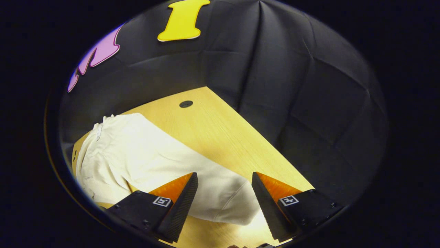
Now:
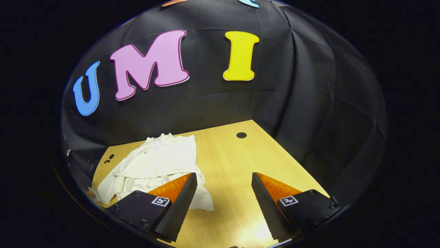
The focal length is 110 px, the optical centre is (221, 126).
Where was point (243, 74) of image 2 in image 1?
[185, 32]
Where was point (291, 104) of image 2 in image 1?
[256, 65]
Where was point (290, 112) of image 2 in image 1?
[256, 74]
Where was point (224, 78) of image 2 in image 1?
[160, 39]
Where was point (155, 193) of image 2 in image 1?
on the gripper
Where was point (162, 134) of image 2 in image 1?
[104, 117]
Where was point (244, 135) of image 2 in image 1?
[190, 103]
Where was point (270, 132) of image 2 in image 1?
[231, 101]
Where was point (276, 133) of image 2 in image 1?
[239, 102]
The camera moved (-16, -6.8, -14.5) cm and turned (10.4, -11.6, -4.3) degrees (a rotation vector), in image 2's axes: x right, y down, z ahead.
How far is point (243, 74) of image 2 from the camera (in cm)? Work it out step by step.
Match in image 1: (185, 32)
Lens distortion: too large to triangulate
Depth: about 47.7 cm
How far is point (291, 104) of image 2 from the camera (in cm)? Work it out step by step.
Match in image 1: (256, 65)
Lens distortion: too large to triangulate
Depth: about 54.1 cm
